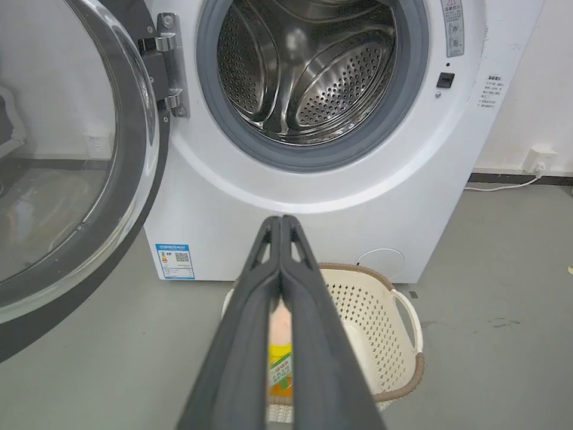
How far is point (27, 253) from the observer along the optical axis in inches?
11.16

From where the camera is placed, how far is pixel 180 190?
520mm

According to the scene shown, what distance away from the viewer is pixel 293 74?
763 mm

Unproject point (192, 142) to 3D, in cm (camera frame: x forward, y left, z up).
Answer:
(48.7, 15.9, 12.2)

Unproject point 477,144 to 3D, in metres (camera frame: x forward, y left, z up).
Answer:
(0.478, -0.319, 0.117)

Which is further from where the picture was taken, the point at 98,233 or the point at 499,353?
the point at 499,353

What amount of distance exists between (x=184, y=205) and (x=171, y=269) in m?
0.182

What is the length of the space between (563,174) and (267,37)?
4.196ft

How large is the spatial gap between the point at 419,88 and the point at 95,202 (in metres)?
0.482

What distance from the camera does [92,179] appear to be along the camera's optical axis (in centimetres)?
32.6

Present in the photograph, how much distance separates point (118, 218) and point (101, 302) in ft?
1.506

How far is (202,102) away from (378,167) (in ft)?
1.043

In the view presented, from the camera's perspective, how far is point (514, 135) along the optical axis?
41.14 inches

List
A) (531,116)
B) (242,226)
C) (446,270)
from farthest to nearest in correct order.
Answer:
1. (531,116)
2. (446,270)
3. (242,226)

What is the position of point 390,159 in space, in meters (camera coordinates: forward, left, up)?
(0.513, -0.183, 0.098)

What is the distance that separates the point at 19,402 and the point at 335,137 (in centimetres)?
71.8

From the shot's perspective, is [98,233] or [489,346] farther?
[489,346]

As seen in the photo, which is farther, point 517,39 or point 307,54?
point 307,54

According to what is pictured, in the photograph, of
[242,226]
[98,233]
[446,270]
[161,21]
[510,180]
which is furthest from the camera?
[510,180]

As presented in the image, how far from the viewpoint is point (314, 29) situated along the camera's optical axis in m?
0.707

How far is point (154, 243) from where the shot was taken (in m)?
0.594

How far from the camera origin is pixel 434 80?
43.5 centimetres

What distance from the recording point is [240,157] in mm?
507
